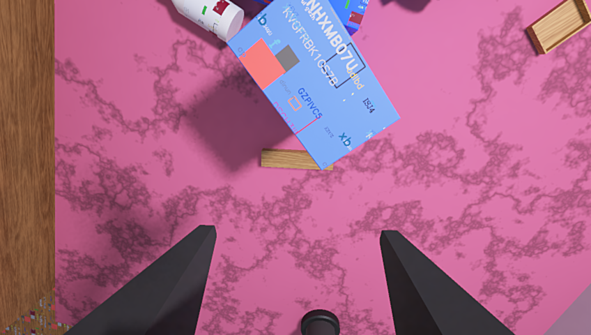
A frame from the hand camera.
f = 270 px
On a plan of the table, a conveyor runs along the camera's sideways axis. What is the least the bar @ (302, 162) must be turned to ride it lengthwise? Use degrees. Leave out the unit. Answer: 2
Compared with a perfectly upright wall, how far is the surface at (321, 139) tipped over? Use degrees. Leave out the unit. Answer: 90
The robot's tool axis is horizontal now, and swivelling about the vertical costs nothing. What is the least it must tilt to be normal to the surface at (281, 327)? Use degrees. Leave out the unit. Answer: 90
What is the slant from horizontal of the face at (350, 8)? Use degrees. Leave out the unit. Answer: 0
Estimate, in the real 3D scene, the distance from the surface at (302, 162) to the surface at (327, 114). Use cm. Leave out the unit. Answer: 26.4
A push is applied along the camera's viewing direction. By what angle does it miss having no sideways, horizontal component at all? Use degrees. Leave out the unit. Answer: 20
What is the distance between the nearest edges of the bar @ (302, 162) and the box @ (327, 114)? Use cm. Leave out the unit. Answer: 5.5
